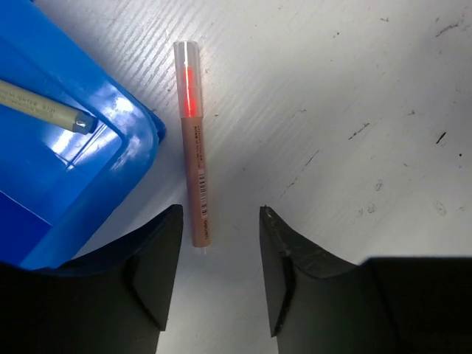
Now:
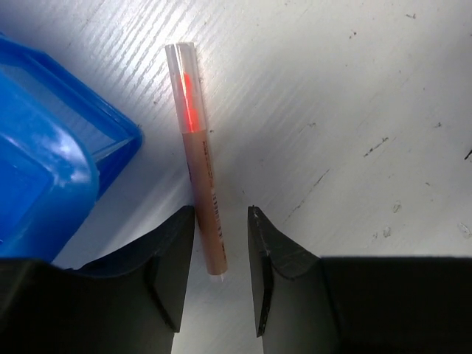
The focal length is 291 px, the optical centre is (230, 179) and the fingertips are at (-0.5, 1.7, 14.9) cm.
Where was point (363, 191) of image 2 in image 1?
[348, 170]
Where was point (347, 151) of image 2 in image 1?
[334, 134]
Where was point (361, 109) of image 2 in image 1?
[344, 98]
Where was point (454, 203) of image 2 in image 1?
[429, 182]
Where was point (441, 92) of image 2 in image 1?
[413, 84]
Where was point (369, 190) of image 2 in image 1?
[353, 170]
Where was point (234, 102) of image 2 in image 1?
[236, 91]
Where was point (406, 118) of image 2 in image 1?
[384, 106]
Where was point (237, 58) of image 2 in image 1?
[239, 53]
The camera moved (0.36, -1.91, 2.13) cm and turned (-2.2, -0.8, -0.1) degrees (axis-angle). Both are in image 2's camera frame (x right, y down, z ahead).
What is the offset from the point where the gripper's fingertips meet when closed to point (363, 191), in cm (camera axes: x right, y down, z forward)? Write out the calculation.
In image 1: (348, 170)
Lens distortion: small
With the camera's turn undone = (348, 170) rotated by (2.2, 0.8, 0.1) degrees = (353, 159)
Parallax in y = 159 - 191 = -32 px
Pixels from centre = 159 - 179 = -20 px
Depth = (focal length × move down - pixels from centre × move ahead) / parallax = (291 × (-1.91) - (-20) × 2.13) / (-32) = (-555.81 - (-42.6)) / (-32) = -513.21 / (-32) = 16.0 cm
Right of the camera = (x - centre x) × depth / focal length = (363 - 230) × 16.0 / 291 = 7.3 cm
Down from the camera = (y - centre y) × depth / focal length = (191 - 179) × 16.0 / 291 = 0.7 cm
Offset = (right, down, depth) - fingertips = (7.3, 0.7, 16.0) - (-0.5, 1.7, 14.9) = (7.8, -1.0, 1.1) cm
If I closed now, would that point be between the fingertips? no
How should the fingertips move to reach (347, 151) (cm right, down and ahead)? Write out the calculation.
In image 1: (334, 134)
Lens distortion: small
With the camera's turn undone = (334, 134) rotated by (2.2, 0.8, 0.1) degrees = (339, 122)
Parallax in y = 122 - 151 = -29 px
Pixels from centre = 122 - 179 = -57 px
Depth = (focal length × move down - pixels from centre × move ahead) / parallax = (291 × (-1.91) - (-57) × 2.13) / (-29) = (-555.81 - (-121.41)) / (-29) = -434.4 / (-29) = 15.0 cm
Right of the camera = (x - centre x) × depth / focal length = (347 - 230) × 15.0 / 291 = 6.0 cm
Down from the camera = (y - centre y) × depth / focal length = (151 - 179) × 15.0 / 291 = -1.4 cm
Offset = (right, down, depth) - fingertips = (6.0, -1.4, 15.0) - (-0.5, 1.7, 14.9) = (6.5, -3.1, 0.1) cm
If I closed now, would that point be between the fingertips? no
